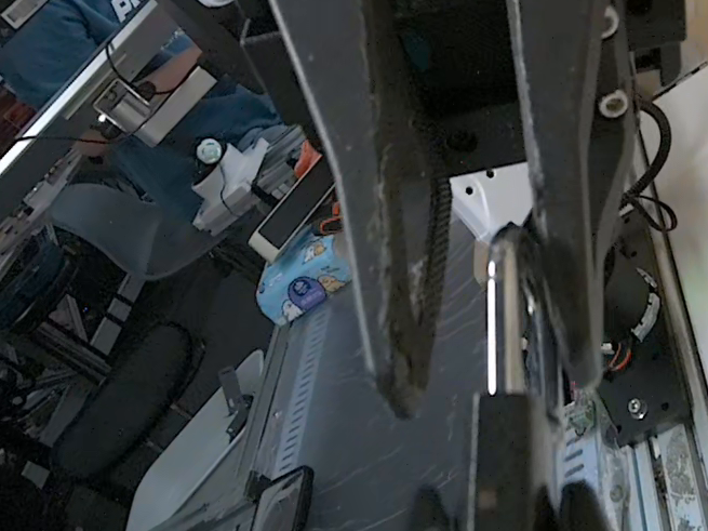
how far the surface at <537, 326> from the surface at <562, 312> Answer: I get 17 mm.
Check the photo: how much farther is the surface at <92, 32> than the surface at <366, 234>? Answer: It's 825 mm farther away.
depth of the surface at <537, 326> Answer: Roughly 129 mm from the viewpoint.
